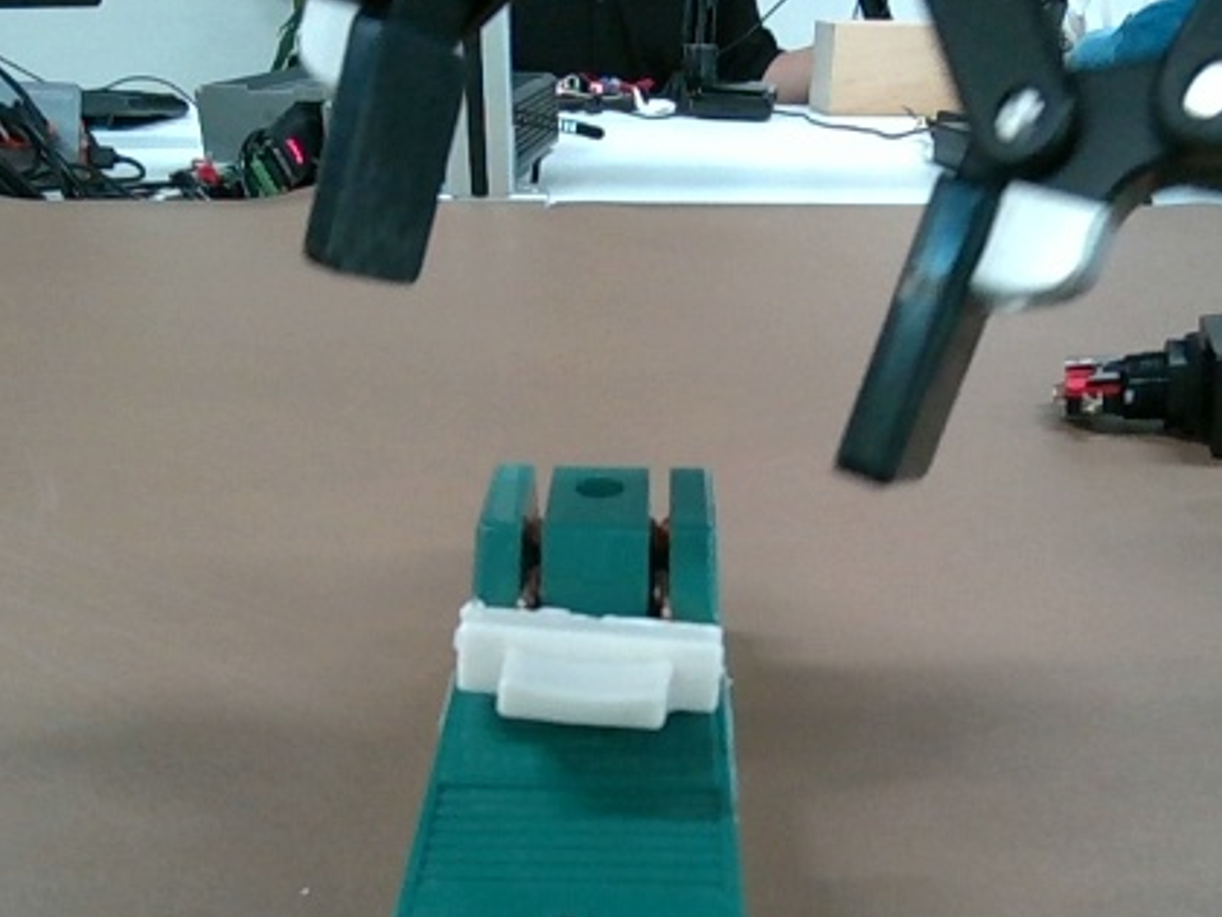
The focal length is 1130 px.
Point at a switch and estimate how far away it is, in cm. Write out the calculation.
Location: (574, 819)
Opposite edges: (429, 778), (737, 778)
Size in pixels = 737 - 429 = 308 px
Actual size ≈ 4.3 cm
Depth = focal length × actual size / size in pixels = 1130 × 4.3 / 308 = 15.8 cm
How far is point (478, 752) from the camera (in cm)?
16.2
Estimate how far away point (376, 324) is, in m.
0.462
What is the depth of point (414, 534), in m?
0.295
